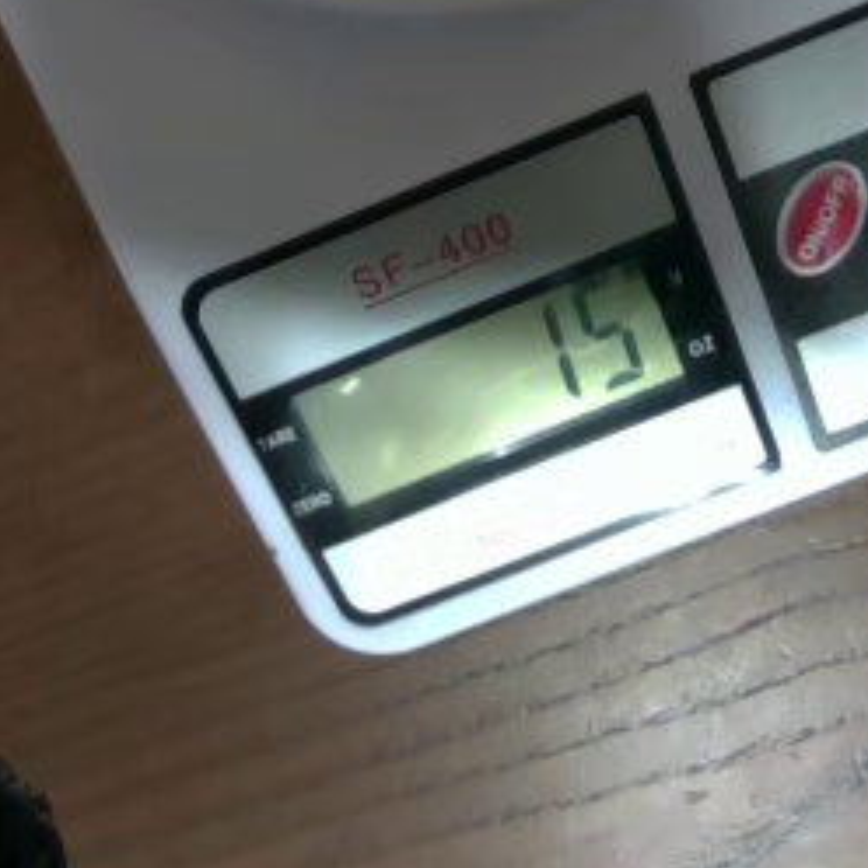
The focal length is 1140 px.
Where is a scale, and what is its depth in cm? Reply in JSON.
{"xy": [610, 250], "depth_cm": 15.2}
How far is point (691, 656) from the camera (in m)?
0.187
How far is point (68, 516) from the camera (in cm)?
17.9
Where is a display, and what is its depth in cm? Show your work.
Location: (572, 351)
Endpoints: (322, 456), (662, 315)
Apparent size = √((662 - 322)² + (456 - 315)²) = 368 px
Actual size ≈ 5.1 cm
Depth = focal length × actual size / apparent size = 1140 × 5.1 / 368 = 15.8 cm
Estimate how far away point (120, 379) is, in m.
0.174
